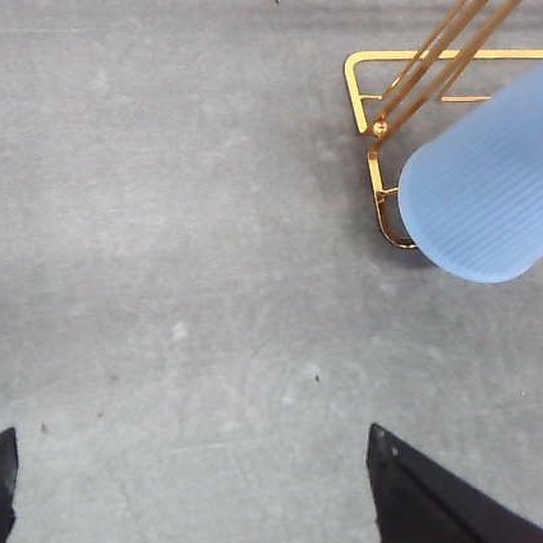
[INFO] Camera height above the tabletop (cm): 31
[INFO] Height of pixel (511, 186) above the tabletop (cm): 10
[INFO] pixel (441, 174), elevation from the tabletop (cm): 7
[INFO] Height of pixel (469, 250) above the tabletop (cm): 6
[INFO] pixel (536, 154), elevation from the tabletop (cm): 12
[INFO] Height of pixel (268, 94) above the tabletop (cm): 0
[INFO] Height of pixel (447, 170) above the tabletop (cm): 8
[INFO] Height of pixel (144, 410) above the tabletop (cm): 0
